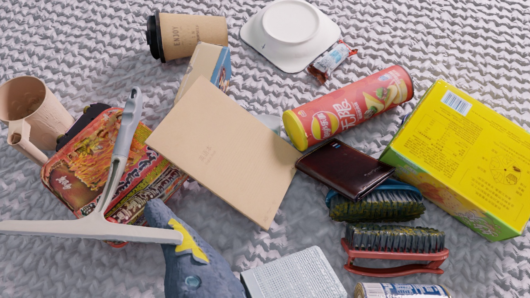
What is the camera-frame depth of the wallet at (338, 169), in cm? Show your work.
Edges: (295, 163), (394, 169)
Physical span parallel to the image plane ≈ 15.2 cm
Span in pixels = √((394 - 295)² + (169 - 163)²) = 99 px
Focal length ≈ 380 px
Depth = focal length × physical span / span in pixels = 380 × 15.2 / 99 = 58.3 cm
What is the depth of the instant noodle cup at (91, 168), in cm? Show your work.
Edges: (75, 121), (166, 201)
Physical span parallel to the image plane ≈ 18.5 cm
Span in pixels = √((166 - 75)² + (201 - 121)²) = 121 px
Depth = focal length × physical span / span in pixels = 380 × 18.5 / 121 = 58.1 cm
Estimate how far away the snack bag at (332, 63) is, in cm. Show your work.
Edges: (313, 76), (347, 45)
Physical span parallel to the image plane ≈ 8.6 cm
Span in pixels = √((347 - 313)² + (76 - 45)²) = 46 px
Depth = focal length × physical span / span in pixels = 380 × 8.6 / 46 = 71.0 cm
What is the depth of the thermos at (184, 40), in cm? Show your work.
Edges: (145, 34), (228, 41)
Physical span parallel to the image plane ≈ 15.2 cm
Span in pixels = √((228 - 145)² + (41 - 34)²) = 83 px
Depth = focal length × physical span / span in pixels = 380 × 15.2 / 83 = 69.6 cm
